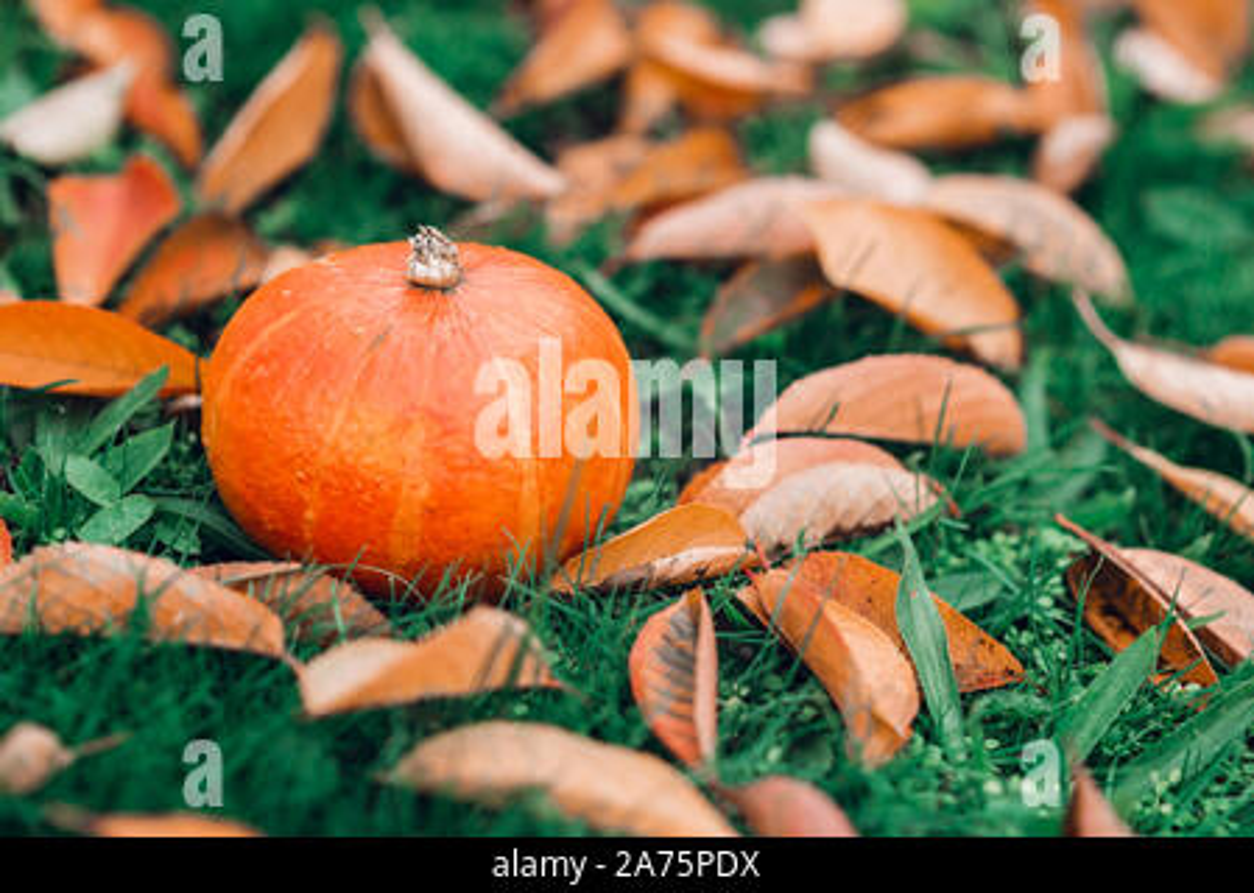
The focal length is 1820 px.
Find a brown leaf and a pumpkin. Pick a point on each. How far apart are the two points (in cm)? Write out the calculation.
Brown leaf: at (562, 779), depth ≈ 50.4 cm
Pumpkin: at (423, 411), depth ≈ 56.1 cm
Gap across the image ≈ 11.3 cm
Depth gap = 56.1 − 50.4 = 5.7 cm
Total distance = √(gap across the image² + depth gap²) = √(11.3² + 5.7²) = 12.7 cm
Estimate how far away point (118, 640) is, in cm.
53.2
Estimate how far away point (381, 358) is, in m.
0.56
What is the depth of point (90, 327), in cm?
61.8
